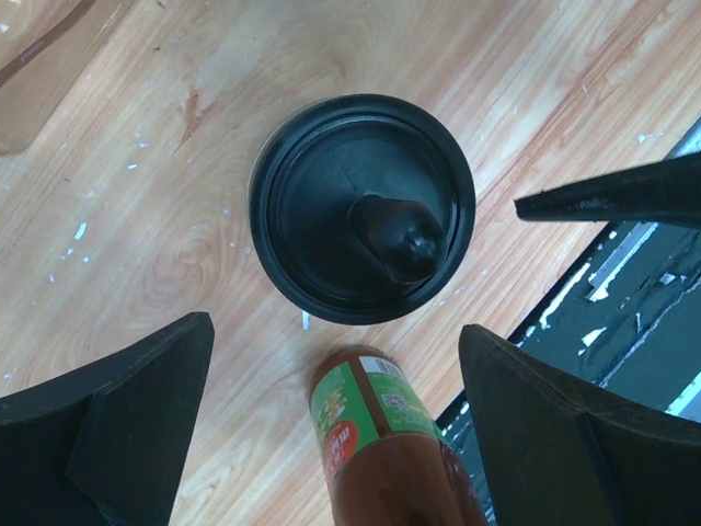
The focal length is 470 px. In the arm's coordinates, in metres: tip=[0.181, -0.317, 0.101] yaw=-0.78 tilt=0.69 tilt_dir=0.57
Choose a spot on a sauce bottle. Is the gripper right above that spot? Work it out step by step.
Sauce bottle: at (397, 476)
Where the gripper would land: (304, 267)
Offset right in the image ~ 0.022 m
Offset up in the image ~ -0.054 m
Image right, in the arm's axes = (cos(yaw), sin(yaw)) = (cos(-0.78), sin(-0.78)) = (0.711, -0.703)
Image up, in the arm's axes = (-sin(yaw), cos(yaw)) = (0.703, 0.711)
Move = offset right * image right + offset up * image up = 0.022 * (0.711, -0.703) + (-0.054) * (0.703, 0.711) = (-0.022, -0.054) m
Goal = tip + move = (0.181, -0.317) + (-0.022, -0.054) = (0.159, -0.371) m
Length of the move = sqrt((-0.022)**2 + (-0.054)**2) = 0.058 m
Lined up (within 0.02 m)? 0.058 >= 0.02, so no
